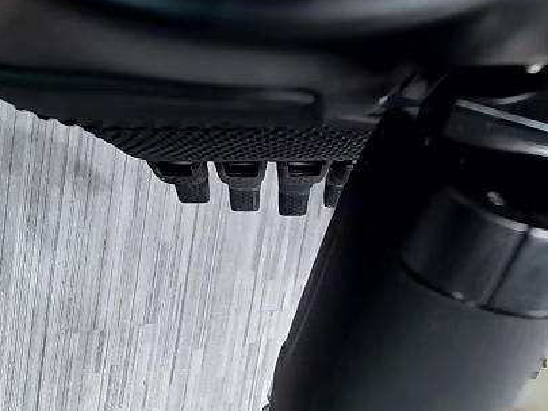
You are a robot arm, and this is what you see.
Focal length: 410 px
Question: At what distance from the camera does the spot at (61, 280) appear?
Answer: About 712 mm.

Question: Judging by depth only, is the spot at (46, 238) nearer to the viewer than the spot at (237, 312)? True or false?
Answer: True.

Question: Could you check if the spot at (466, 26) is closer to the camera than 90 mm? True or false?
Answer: True.

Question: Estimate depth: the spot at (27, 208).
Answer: About 647 mm.

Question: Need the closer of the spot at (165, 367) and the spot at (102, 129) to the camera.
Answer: The spot at (102, 129).

